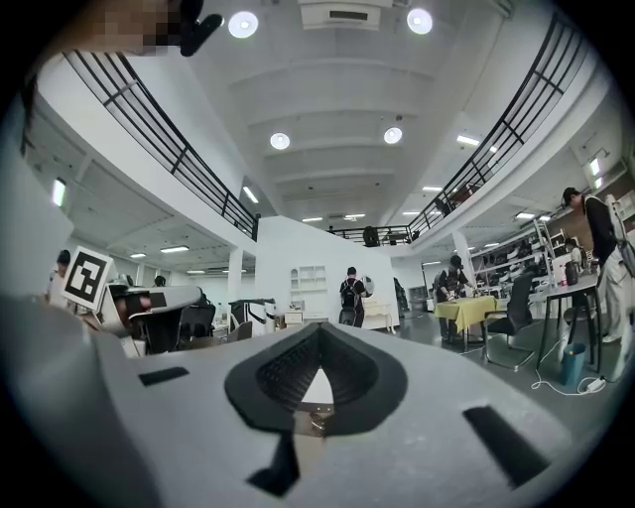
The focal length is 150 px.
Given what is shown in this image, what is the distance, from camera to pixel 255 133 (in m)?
4.01

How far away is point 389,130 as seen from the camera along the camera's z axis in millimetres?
3017

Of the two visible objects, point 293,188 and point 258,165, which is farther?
point 293,188

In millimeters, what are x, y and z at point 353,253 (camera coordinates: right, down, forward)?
(990, 113, 4076)

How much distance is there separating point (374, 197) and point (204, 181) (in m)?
7.38

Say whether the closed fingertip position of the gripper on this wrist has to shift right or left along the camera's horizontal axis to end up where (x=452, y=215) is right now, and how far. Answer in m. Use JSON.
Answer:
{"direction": "right", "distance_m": 3.506}

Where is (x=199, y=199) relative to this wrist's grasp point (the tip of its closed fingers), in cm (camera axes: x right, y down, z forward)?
(-216.1, -96.2, 212.6)

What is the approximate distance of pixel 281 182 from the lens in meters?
6.30

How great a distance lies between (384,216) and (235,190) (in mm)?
7151

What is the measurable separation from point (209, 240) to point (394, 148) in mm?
6935

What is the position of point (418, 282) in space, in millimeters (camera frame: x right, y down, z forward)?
(4465, 1470, 5842)

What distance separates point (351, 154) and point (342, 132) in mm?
999

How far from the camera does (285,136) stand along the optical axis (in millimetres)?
3319

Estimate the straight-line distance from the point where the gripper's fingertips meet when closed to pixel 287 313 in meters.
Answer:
3.40

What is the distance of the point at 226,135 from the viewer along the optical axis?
3012 mm

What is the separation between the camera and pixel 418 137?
3729mm

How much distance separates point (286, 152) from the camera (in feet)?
16.07

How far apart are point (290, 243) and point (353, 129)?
433.8 cm

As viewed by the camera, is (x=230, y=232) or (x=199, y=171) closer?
(x=199, y=171)

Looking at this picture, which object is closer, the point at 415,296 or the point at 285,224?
the point at 285,224

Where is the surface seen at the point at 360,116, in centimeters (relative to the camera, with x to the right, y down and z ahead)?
(133.3, -418.1, 366.1)

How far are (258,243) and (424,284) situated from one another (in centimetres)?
696.4

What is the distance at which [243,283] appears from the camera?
6.11 metres

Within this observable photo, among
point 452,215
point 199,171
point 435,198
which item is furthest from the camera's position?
point 435,198

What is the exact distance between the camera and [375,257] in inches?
157.27

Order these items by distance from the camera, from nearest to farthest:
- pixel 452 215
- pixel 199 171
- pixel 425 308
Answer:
1. pixel 199 171
2. pixel 452 215
3. pixel 425 308

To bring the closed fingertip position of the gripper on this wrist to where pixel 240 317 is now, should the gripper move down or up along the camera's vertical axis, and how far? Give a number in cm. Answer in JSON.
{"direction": "down", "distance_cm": 128.5}
